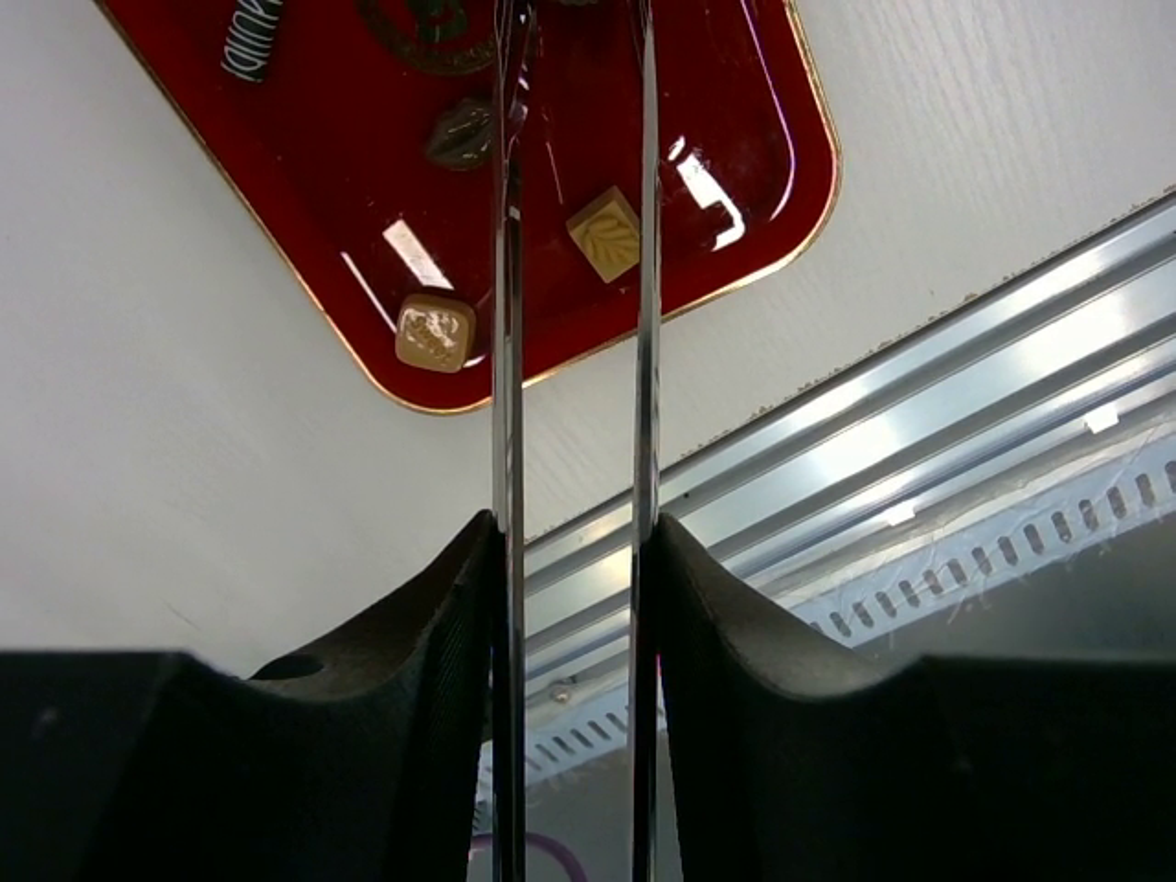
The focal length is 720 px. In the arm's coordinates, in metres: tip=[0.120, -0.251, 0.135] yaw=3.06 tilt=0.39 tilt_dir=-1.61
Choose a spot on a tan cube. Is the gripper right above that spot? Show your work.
Tan cube: pixel (438, 331)
Where the gripper would land: (581, 351)
Offset right in the image ≈ -0.049 m
Offset up in the image ≈ 0.004 m
Image right, in the arm's axes = (cos(yaw), sin(yaw)) = (cos(3.06), sin(3.06)) = (-0.997, 0.082)
Image up, in the arm's axes = (-sin(yaw), cos(yaw)) = (-0.082, -0.997)
Move = offset right · image right + offset up · image up = -0.049 · (-0.997, 0.082) + 0.004 · (-0.082, -0.997) = (0.049, -0.008) m
New position = tip + move = (0.120, -0.251) + (0.049, -0.008) = (0.169, -0.259) m
Distance to move = √(0.049² + (-0.008)²) = 0.050 m
Lined up (within 0.02 m)? 0.050 ≥ 0.02, so no
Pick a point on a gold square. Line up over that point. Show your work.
Gold square: pixel (605, 232)
Where the gripper would land: (581, 351)
Offset right in the image ≈ 0.007 m
Offset up in the image ≈ 0.039 m
Image right, in the arm's axes = (cos(yaw), sin(yaw)) = (cos(3.06), sin(3.06)) = (-0.997, 0.082)
Image up, in the arm's axes = (-sin(yaw), cos(yaw)) = (-0.082, -0.997)
Move = offset right · image right + offset up · image up = 0.007 · (-0.997, 0.082) + 0.039 · (-0.082, -0.997) = (-0.010, -0.038) m
New position = tip + move = (0.120, -0.251) + (-0.010, -0.038) = (0.110, -0.289) m
Distance to move = √((-0.010)² + (-0.038)²) = 0.039 m
Lined up already (within 0.02 m)? 0.039 ≥ 0.02, so no
